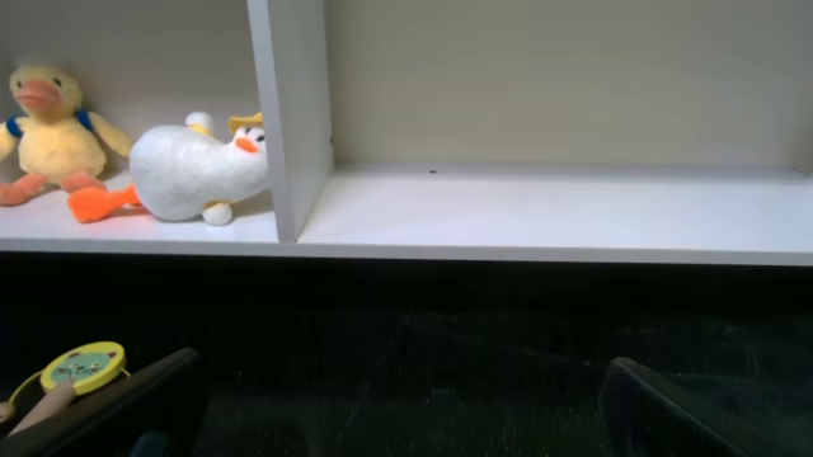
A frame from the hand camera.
Check the distance from my fingertips to the white goose plush at column 198, row 173. Use metres. Reply in plain English.
=> About 0.281 m from the white goose plush at column 198, row 173.
How far left/right must the TCP travel to sit in line with the yellow duck plush at column 64, row 159 in metres? Reply in plain English.
=> Roughly 0.317 m left for the yellow duck plush at column 64, row 159.
How much left-right adjustment before the fingers are lined up with the white divider at column 286, row 19 in metres? Tell me briefly.
=> That's 0.089 m left.
How much more forward travel do the fingers need to be level with the white divider at column 286, row 19 in metres? Tell me briefly.
=> Approximately 0.258 m.
remaining gripper advance to the yellow duck plush at column 64, row 159 in metres? Tell me briefly.
=> That'd be 0.286 m.
